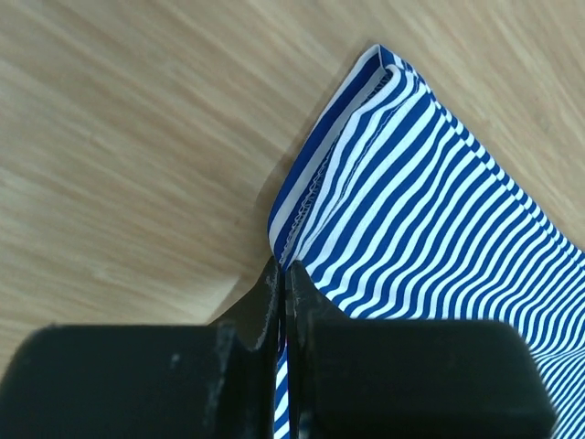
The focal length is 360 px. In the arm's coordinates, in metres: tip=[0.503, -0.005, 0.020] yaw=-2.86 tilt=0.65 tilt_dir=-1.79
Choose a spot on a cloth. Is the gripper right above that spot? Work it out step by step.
Cloth: at (405, 223)
Going straight down, the gripper lands at: (281, 261)
Error right in the image: about 0.058 m
Error up in the image: about 0.011 m
Image right, in the arm's axes = (cos(yaw), sin(yaw)) = (cos(-2.86), sin(-2.86)) = (-0.961, -0.278)
Image up, in the arm's axes = (-sin(yaw), cos(yaw)) = (0.278, -0.961)
Move = error right * image right + error up * image up = 0.058 * (-0.961, -0.278) + 0.011 * (0.278, -0.961) = (-0.053, -0.027) m
New position = tip + move = (0.503, -0.005) + (-0.053, -0.027) = (0.450, -0.032) m
Length of the move = sqrt((-0.053)^2 + (-0.027)^2) = 0.059 m
Lined up (within 0.02 m)? 0.059 >= 0.02, so no
